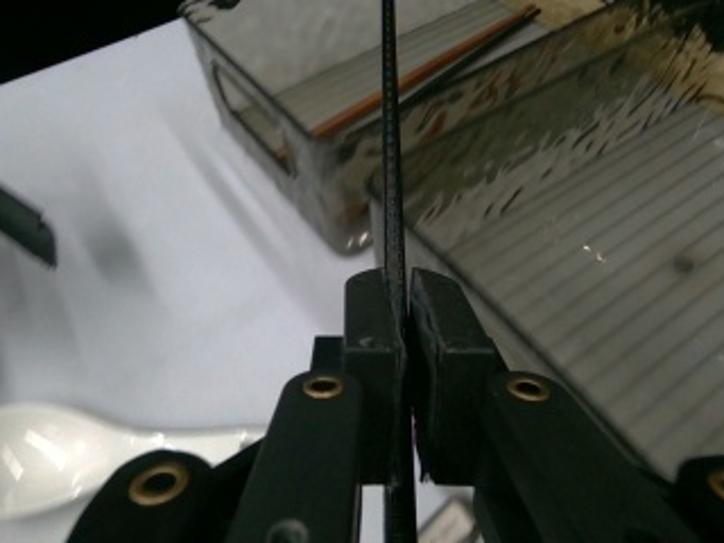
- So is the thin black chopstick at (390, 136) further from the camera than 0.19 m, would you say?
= No.
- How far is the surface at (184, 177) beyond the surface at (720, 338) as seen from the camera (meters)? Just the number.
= 0.087
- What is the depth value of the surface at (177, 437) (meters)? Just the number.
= 0.199
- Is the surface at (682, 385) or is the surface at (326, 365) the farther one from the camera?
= surface at (682, 385)
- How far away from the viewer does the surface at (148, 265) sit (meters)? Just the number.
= 0.262
